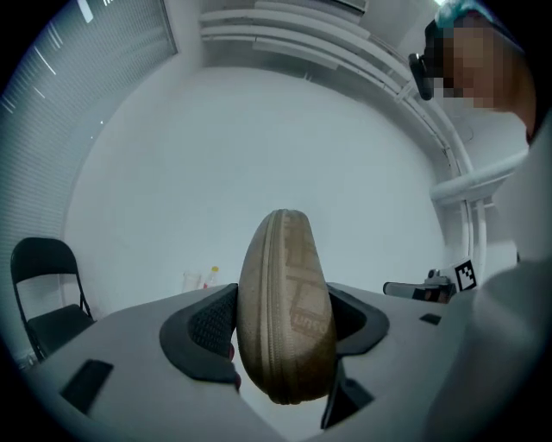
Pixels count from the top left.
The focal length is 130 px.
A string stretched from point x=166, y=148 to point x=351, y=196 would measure 1174 mm.
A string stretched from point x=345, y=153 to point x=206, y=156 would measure 870 mm.
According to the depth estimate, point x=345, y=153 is 766 mm from the camera.
